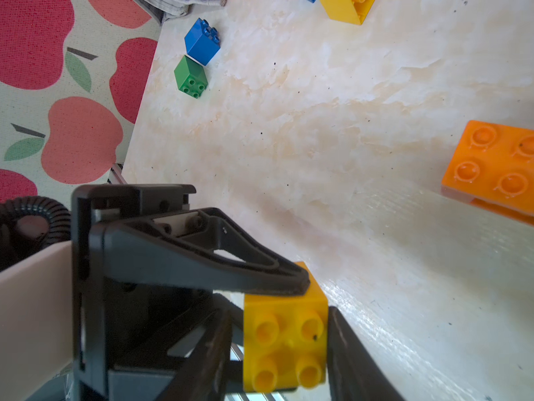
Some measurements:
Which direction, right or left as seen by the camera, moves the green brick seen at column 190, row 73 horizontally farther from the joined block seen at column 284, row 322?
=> left
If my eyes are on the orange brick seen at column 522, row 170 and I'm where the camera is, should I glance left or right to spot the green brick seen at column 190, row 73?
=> left
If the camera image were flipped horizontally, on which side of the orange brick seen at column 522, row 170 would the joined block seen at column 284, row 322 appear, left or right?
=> right
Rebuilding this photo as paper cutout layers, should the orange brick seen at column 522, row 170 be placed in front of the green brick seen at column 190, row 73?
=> yes
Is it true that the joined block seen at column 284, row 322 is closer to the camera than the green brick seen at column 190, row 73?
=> yes
